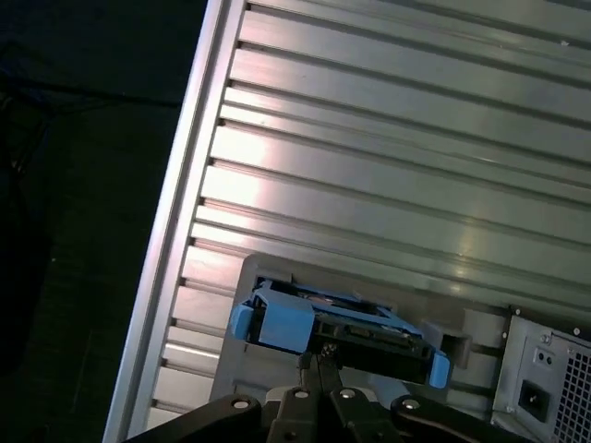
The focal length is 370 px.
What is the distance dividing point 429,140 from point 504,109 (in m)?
0.08

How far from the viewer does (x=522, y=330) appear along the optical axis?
0.34 m

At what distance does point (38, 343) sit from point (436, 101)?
1.33m

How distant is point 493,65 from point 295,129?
0.21m

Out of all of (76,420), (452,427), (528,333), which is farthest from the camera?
(76,420)

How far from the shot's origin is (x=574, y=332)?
10.51 inches

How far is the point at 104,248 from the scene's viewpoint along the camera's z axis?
3.798 feet

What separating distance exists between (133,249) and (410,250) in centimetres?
101.6

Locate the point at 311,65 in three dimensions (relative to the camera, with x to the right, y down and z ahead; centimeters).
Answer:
(1.7, -15.8, 35.9)

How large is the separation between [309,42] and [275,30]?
3.6cm

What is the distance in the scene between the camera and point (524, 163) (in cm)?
35.7

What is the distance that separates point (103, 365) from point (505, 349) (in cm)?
118.0

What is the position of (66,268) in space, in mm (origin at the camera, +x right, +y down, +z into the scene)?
(-725, 133, 1157)

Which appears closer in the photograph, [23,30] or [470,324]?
[470,324]

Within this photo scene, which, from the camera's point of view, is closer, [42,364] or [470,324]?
[470,324]

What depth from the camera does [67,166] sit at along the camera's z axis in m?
1.17

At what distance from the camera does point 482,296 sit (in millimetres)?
354

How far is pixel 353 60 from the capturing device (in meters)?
0.36

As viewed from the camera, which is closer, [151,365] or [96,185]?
[151,365]

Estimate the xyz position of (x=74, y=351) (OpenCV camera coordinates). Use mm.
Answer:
(-697, 395, 1148)

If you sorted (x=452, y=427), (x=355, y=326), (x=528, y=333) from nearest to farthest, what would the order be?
(x=452, y=427)
(x=355, y=326)
(x=528, y=333)

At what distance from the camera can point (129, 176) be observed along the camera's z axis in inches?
45.83

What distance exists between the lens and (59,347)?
3.767ft
